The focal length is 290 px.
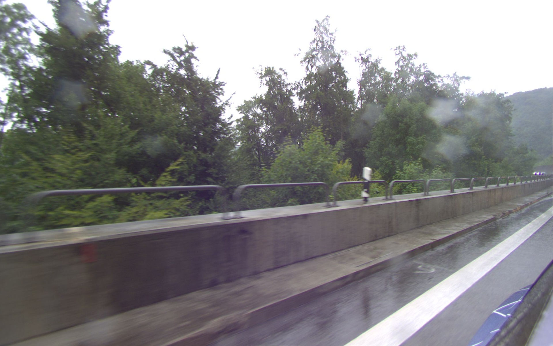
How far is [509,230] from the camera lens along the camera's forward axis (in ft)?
23.4

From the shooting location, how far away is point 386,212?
19.1 feet

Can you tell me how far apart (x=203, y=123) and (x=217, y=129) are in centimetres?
93

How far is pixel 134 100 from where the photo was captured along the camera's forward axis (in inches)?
576

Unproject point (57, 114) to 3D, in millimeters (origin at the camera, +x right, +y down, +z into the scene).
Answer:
(-9735, -2409, 12938)

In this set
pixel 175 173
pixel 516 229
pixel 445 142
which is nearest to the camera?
pixel 516 229

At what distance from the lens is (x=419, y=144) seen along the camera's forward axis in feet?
74.2

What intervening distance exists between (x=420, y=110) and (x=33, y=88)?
88.7ft

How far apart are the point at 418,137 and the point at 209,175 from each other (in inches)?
738

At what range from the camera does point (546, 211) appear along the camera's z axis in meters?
10.4

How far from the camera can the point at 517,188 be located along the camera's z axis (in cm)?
1441

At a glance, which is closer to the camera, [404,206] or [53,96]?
[404,206]

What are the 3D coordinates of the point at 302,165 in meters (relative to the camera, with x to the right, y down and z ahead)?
(1.41, -0.18, 13.36)

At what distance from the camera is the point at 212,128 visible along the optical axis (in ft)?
56.2

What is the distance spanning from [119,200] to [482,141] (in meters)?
34.0

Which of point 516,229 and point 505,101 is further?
point 505,101

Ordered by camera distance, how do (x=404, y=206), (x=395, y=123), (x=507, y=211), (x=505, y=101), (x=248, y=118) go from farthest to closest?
(x=505, y=101) > (x=248, y=118) > (x=395, y=123) > (x=507, y=211) > (x=404, y=206)

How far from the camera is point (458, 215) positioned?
8.43 m

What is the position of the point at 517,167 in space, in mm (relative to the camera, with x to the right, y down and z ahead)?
(39491, -368, 46108)

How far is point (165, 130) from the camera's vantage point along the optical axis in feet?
47.7

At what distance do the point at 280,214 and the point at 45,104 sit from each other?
12.7 metres

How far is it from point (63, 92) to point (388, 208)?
51.2ft

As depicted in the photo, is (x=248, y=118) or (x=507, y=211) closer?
(x=507, y=211)
